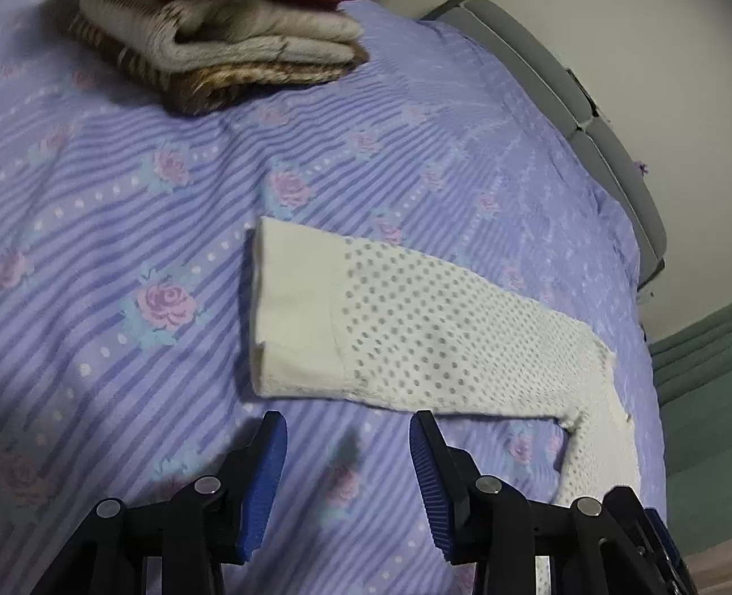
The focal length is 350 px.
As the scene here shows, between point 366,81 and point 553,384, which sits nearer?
point 553,384

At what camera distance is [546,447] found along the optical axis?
0.653 feet

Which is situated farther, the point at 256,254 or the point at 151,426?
the point at 256,254

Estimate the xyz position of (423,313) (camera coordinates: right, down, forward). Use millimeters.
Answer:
(29, 8, 176)

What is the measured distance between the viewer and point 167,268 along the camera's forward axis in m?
0.111

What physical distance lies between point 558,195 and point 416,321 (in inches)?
24.83

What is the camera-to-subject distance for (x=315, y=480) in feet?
0.378

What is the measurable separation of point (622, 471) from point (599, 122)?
1.802 m

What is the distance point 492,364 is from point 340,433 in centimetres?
10.3

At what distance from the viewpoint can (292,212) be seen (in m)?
0.155

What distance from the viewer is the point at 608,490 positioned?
249mm

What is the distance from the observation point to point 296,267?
137 mm

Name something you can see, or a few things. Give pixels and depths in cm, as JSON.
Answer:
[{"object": "plain cuff", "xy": [297, 309], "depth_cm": 13.0}]

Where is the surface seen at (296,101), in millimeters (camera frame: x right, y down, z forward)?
(-43, -130, 201)

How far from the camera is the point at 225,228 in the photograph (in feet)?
0.442

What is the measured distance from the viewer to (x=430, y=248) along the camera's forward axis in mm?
206

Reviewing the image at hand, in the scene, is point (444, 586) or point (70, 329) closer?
point (70, 329)

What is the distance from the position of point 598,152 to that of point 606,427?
1.681m
